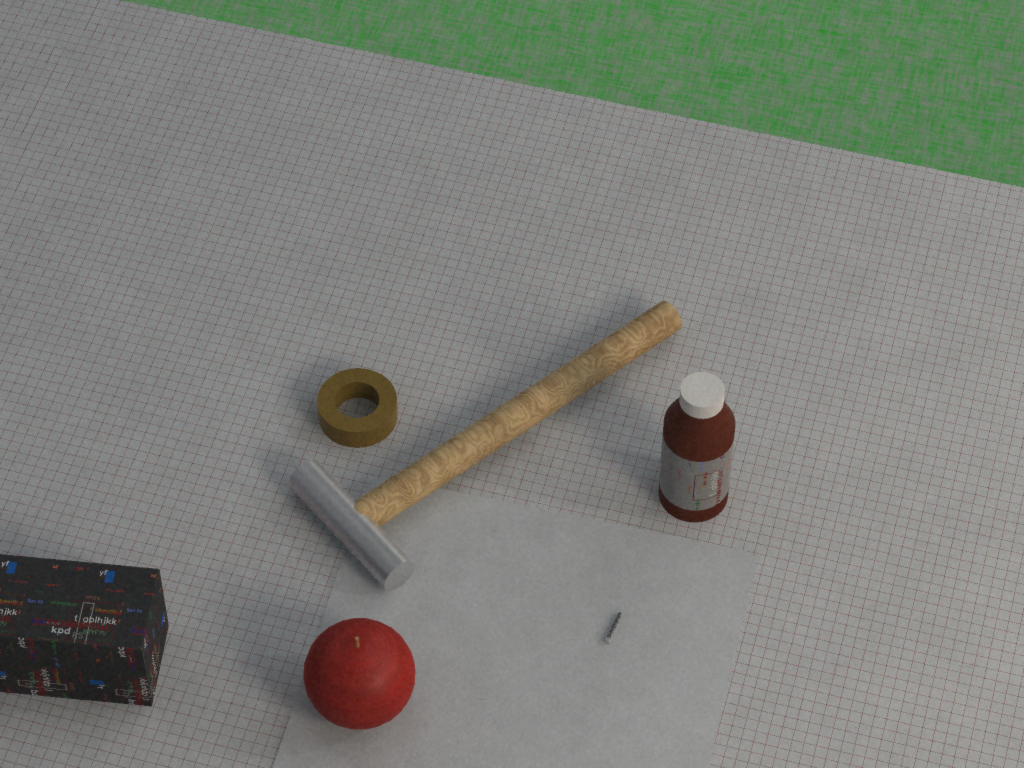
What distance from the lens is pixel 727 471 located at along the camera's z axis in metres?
2.086

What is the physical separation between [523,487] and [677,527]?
113 millimetres

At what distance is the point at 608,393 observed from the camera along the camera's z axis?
7.162 ft

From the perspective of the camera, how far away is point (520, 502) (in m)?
2.125

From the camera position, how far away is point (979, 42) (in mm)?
3469

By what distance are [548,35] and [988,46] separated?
506 millimetres

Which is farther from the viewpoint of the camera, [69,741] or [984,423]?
[984,423]

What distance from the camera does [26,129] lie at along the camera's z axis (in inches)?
91.92

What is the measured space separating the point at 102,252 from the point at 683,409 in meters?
0.493

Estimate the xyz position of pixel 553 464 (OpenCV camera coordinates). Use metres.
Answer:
(0.030, 0.057, 2.145)

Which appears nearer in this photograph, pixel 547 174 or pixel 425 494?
pixel 425 494

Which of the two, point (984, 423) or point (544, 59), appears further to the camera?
point (544, 59)

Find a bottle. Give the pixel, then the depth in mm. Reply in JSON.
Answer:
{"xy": [697, 450], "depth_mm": 2047}

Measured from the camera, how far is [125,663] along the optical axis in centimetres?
198.2

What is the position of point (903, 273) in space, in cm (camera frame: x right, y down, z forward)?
(29.2, -8.3, 225.1)

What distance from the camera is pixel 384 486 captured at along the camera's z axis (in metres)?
2.102

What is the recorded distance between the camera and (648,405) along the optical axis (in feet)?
7.141

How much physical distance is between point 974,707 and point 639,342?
36.6 cm
